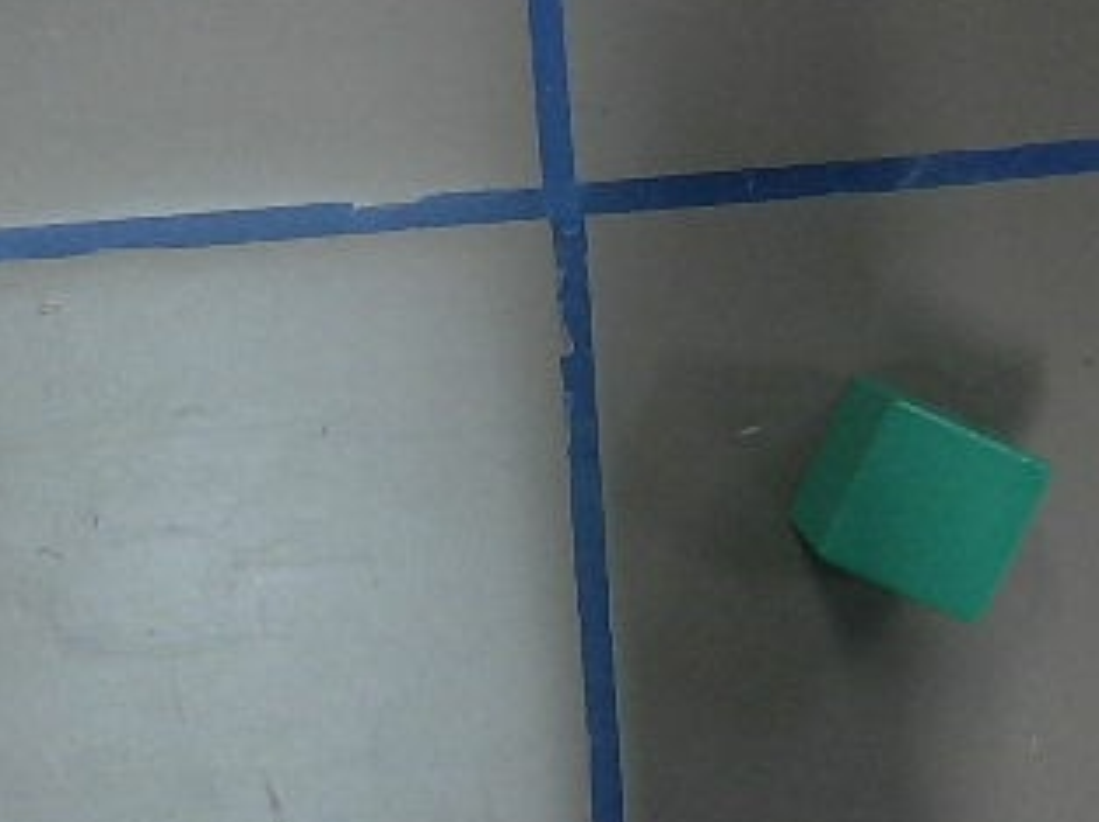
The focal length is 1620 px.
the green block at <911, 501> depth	445 mm
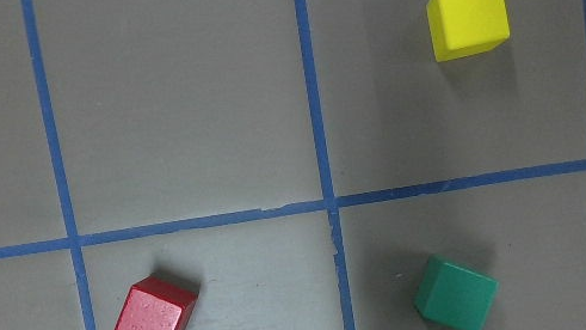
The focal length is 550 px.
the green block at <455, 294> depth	454 mm
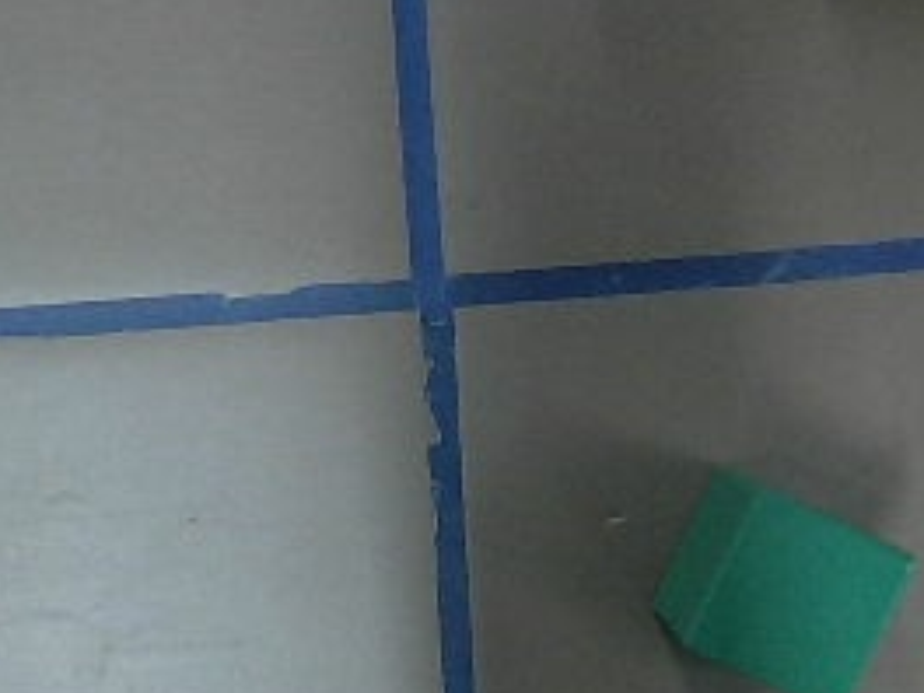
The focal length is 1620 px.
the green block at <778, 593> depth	450 mm
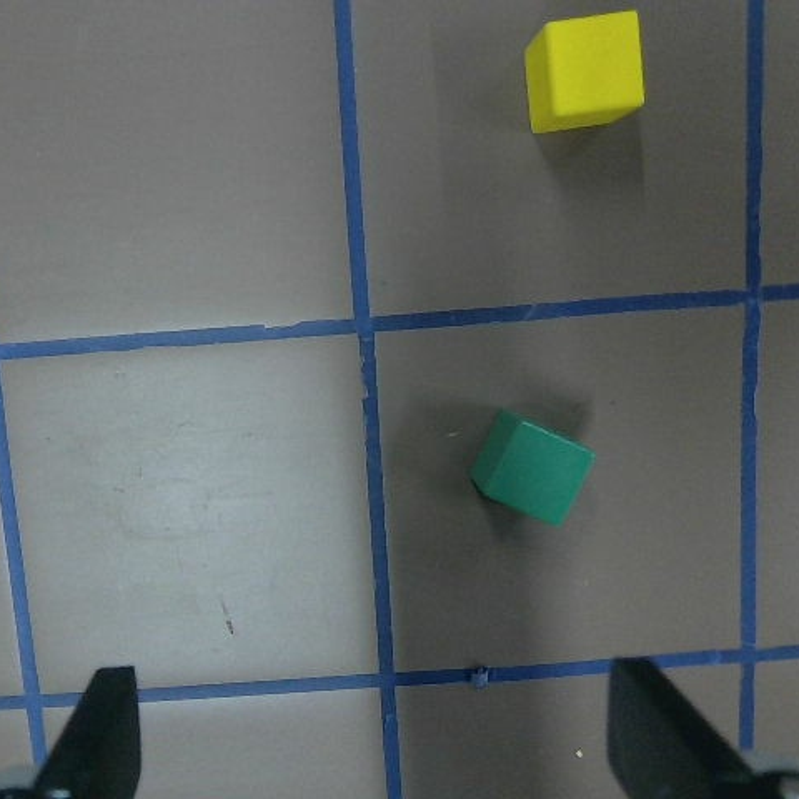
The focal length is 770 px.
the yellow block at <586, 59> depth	416 mm
